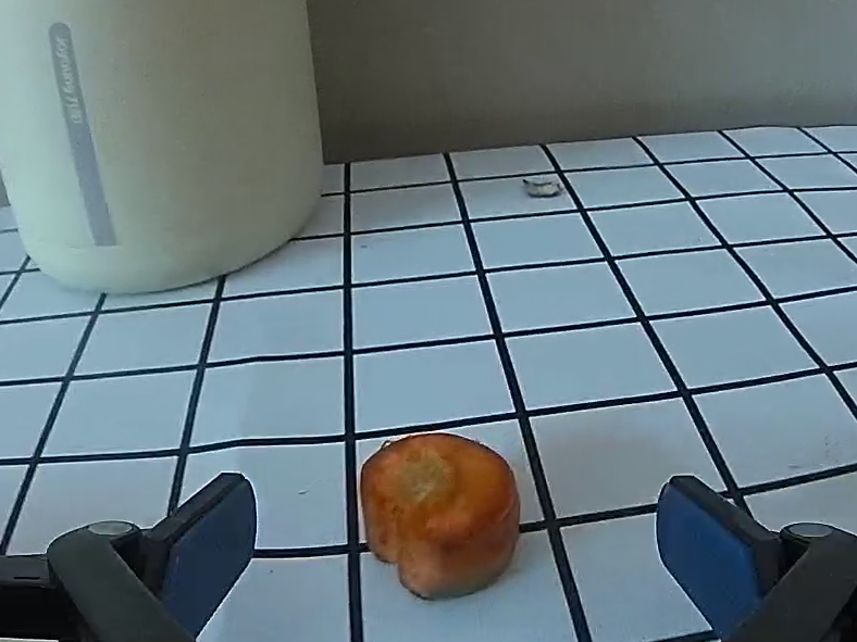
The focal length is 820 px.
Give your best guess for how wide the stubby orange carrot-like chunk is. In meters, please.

0.034

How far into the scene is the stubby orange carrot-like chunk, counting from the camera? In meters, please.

0.164

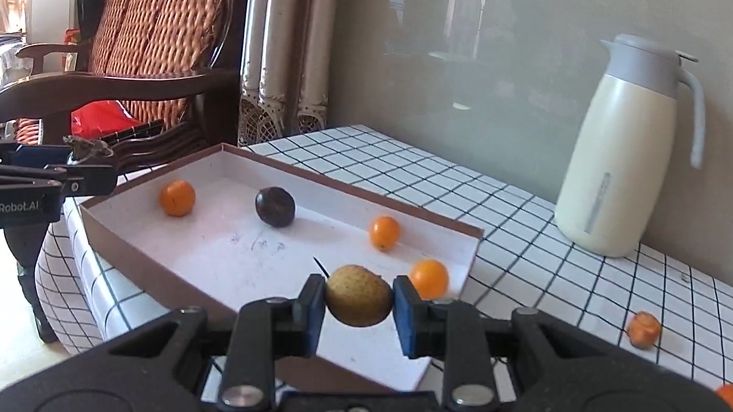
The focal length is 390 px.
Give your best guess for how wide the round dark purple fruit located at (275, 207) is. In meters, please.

0.042

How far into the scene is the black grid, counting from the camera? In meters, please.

0.517

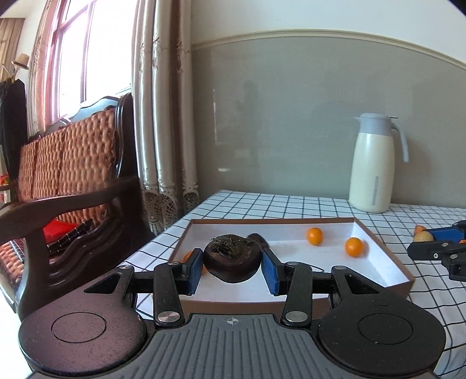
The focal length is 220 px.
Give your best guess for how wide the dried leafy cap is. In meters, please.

0.037

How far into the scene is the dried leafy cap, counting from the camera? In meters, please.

0.134

